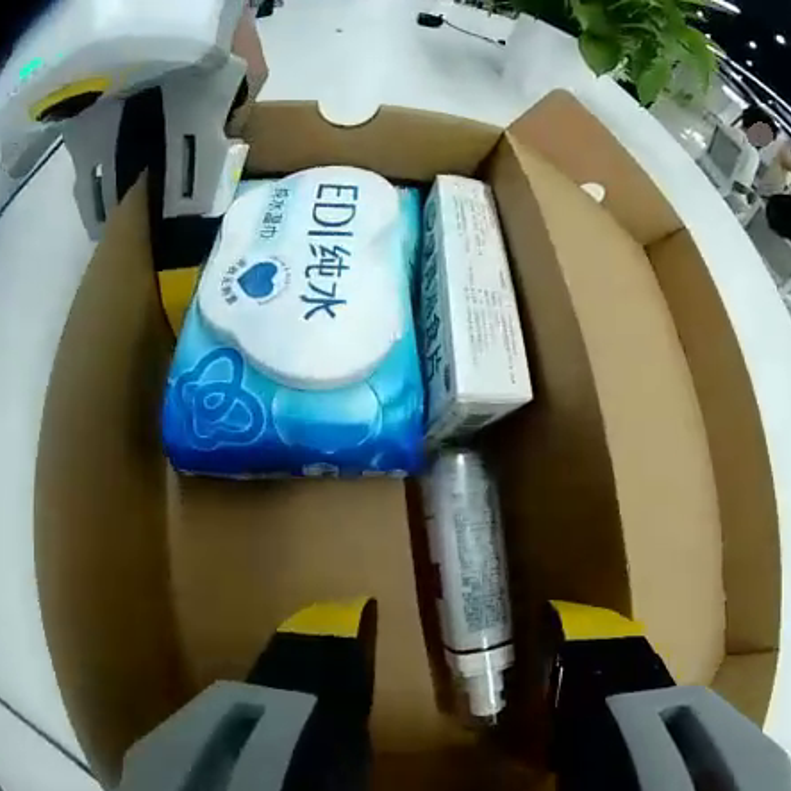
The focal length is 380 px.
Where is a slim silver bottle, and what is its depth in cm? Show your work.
Pixel: (472, 554)
Edge pixels: (440, 590), (508, 581)
Size in pixels = √((508 − 440)² + (590 − 581)²) = 69 px
Physical size ≈ 2.6 cm
Distance = focal length × physical size / size in pixels = 380 × 2.6 / 69 = 14.3 cm
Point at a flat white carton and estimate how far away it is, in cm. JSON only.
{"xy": [474, 304], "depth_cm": 12.8}
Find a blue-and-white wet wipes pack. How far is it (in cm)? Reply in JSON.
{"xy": [304, 322], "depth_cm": 11.0}
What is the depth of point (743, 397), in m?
0.175
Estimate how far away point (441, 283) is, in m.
0.132
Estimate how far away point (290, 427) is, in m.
0.112
